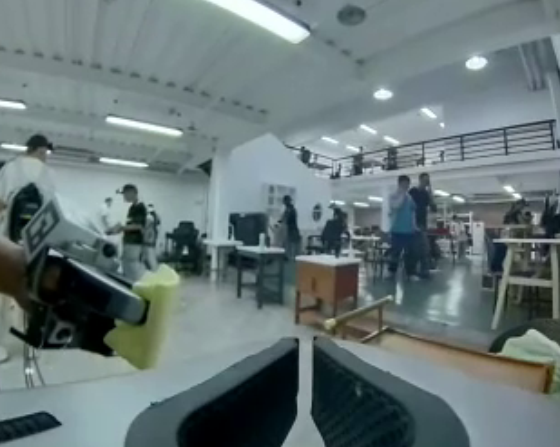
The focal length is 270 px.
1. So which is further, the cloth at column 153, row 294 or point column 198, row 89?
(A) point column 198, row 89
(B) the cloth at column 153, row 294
A
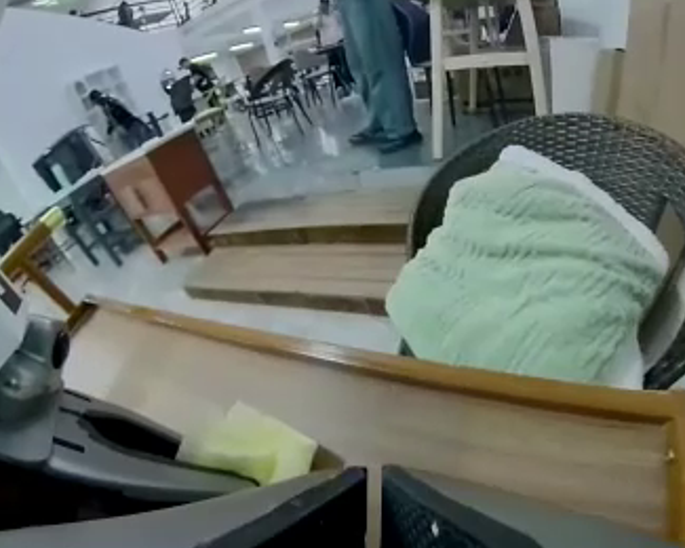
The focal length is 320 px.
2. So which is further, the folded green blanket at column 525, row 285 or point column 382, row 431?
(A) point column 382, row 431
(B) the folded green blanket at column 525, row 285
B
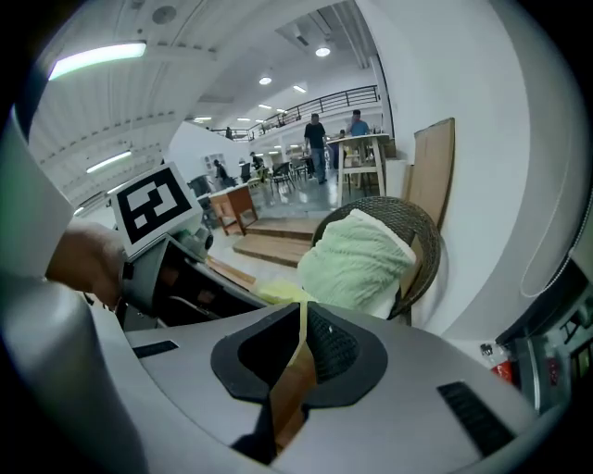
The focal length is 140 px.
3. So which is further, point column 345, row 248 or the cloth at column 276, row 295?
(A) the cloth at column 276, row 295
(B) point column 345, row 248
B
